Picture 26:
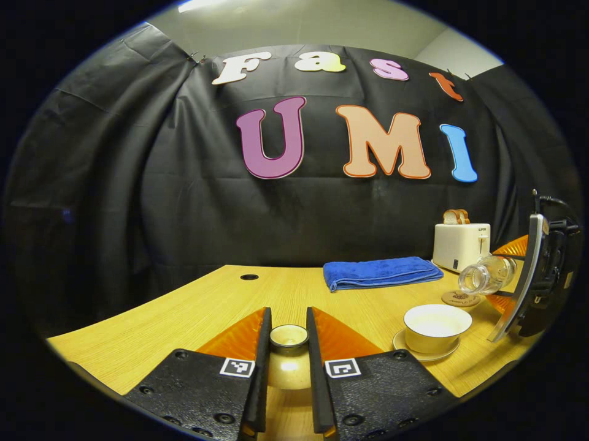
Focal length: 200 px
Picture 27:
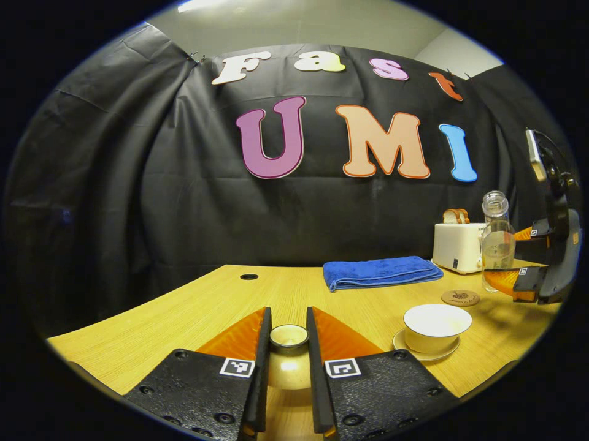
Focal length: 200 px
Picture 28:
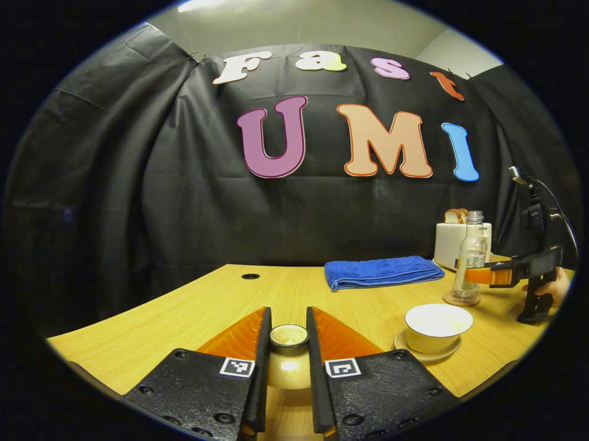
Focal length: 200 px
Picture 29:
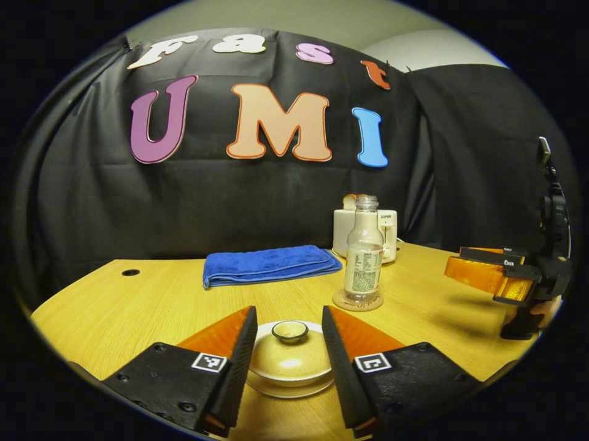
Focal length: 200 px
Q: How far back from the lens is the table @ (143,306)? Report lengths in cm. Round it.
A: 23
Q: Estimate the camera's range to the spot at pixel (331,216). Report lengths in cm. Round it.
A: 66
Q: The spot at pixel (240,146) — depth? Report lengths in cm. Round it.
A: 53
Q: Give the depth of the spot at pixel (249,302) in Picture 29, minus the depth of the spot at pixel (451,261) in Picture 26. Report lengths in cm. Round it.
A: -13
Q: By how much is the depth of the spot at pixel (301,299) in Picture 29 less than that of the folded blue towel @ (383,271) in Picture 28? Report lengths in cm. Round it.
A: 17
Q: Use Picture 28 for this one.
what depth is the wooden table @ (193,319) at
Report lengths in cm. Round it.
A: 25
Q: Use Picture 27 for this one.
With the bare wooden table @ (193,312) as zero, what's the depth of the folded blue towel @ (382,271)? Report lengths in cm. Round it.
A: 22
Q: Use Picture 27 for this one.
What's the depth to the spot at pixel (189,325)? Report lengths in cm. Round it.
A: 23
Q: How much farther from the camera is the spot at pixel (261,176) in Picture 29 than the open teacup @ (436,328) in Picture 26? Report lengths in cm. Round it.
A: 44
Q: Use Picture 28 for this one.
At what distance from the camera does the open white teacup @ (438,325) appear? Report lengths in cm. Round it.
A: 13
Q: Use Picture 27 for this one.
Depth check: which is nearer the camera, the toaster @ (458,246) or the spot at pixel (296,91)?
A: toaster @ (458,246)
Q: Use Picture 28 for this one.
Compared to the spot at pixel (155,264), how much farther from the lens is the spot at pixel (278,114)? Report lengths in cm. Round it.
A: 10
